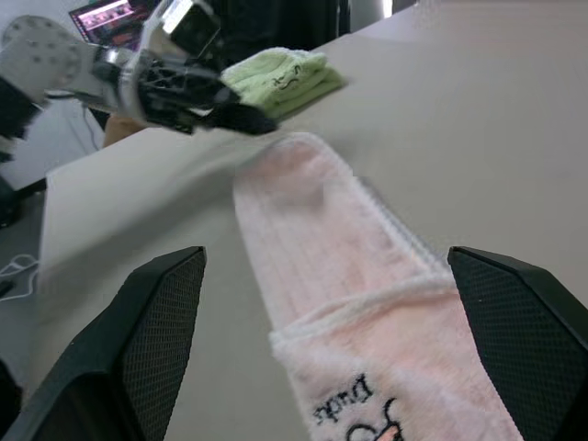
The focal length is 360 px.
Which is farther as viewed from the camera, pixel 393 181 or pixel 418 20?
pixel 418 20

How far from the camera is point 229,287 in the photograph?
0.904 ft

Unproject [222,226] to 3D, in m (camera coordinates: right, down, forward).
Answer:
(-0.062, 0.006, 0.338)

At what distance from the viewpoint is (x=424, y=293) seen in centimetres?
21.7

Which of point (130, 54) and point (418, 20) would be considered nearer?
point (130, 54)

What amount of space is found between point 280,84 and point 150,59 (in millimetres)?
203

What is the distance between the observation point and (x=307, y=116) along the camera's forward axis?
480 mm

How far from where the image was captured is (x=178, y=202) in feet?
1.297

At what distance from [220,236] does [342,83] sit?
0.334 metres

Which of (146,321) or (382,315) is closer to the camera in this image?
(146,321)

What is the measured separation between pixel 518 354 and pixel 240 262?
238mm

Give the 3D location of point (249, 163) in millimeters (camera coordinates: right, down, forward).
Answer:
(-45, -64, 413)

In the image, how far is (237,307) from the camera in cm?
25.8

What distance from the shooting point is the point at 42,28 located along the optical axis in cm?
31.3

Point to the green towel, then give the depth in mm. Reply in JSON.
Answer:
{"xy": [280, 77], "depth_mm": 501}

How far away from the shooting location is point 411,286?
221mm

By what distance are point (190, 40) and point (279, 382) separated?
33.4 centimetres

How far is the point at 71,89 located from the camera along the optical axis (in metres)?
0.333
